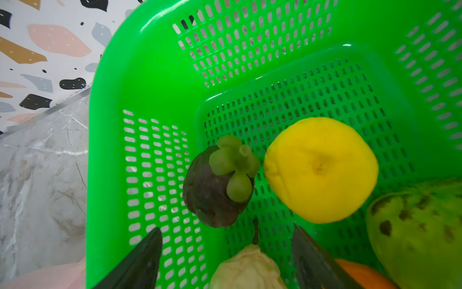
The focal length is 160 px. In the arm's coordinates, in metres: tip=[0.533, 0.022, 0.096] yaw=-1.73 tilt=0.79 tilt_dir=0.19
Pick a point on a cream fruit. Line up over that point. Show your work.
Cream fruit: pixel (247, 270)
Where the gripper would land: (248, 217)
Gap right in the picture ≈ 0.005 m
Gap up in the picture ≈ -0.027 m
Picture right, in the arm's axes = (cos(yaw), sin(yaw)) = (cos(-1.73), sin(-1.73)) = (-0.159, -0.987)
Picture up, in the arm's axes = (-sin(yaw), cos(yaw)) = (0.987, -0.159)
Move = gap right × picture right + gap up × picture up = 0.005 × (-0.159, -0.987) + (-0.027) × (0.987, -0.159) = (-0.027, -0.001) m
Goal = tip + move = (0.533, 0.022) + (-0.027, -0.001) = (0.506, 0.021) m
Length of the move = √((-0.027)² + (-0.001)²) = 0.027 m
Lined up before the move (within 0.02 m)? 0.027 ≥ 0.02, so no
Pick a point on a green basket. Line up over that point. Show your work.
Green basket: pixel (150, 75)
Where the gripper would land: (248, 217)
Gap right in the picture ≈ -0.068 m
Gap up in the picture ≈ 0.114 m
Picture right, in the arm's axes = (cos(yaw), sin(yaw)) = (cos(-1.73), sin(-1.73)) = (-0.159, -0.987)
Picture up, in the arm's axes = (-sin(yaw), cos(yaw)) = (0.987, -0.159)
Move = gap right × picture right + gap up × picture up = -0.068 × (-0.159, -0.987) + 0.114 × (0.987, -0.159) = (0.123, 0.049) m
Goal = tip + move = (0.533, 0.022) + (0.123, 0.049) = (0.656, 0.071) m
Length of the move = √(0.123² + 0.049²) = 0.132 m
Lined up before the move (within 0.02 m)? 0.132 ≥ 0.02, so no
